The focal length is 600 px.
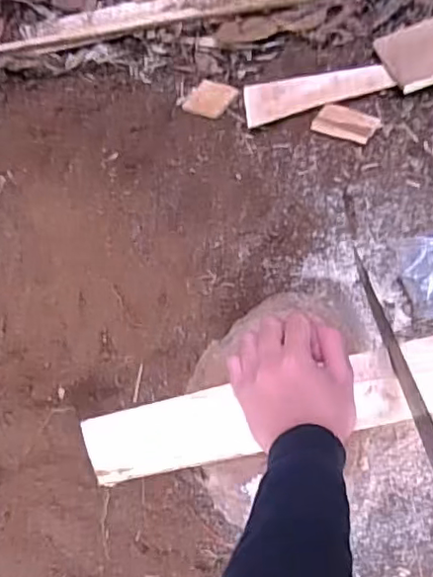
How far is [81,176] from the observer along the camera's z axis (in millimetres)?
777

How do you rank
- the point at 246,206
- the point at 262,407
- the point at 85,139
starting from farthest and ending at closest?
the point at 85,139 → the point at 246,206 → the point at 262,407

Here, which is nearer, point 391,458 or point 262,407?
point 262,407

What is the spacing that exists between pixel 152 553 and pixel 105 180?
0.49 meters

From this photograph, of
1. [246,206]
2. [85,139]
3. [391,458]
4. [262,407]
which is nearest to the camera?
[262,407]

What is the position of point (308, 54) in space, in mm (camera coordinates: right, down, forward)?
(127, -316, 841)

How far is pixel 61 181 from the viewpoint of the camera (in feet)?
2.56

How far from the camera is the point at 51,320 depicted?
77.6 centimetres

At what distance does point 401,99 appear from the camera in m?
0.76

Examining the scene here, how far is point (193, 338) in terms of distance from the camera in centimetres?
72.2

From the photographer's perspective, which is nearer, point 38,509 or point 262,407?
point 262,407

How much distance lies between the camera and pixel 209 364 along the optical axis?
557 mm

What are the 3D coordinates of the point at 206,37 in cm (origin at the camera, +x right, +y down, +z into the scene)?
(-1.3, -36.3, 91.3)

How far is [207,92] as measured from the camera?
0.84 metres

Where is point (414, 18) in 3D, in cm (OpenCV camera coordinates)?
(27.8, -37.5, 85.5)

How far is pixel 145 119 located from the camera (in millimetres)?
832

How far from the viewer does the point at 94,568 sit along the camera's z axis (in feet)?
2.62

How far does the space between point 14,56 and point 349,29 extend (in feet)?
1.57

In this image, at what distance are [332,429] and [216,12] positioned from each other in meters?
0.70

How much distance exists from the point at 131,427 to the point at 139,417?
0.01 meters

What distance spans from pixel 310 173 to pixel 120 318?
293 mm

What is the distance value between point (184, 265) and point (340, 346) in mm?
289

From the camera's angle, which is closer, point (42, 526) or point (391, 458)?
point (391, 458)
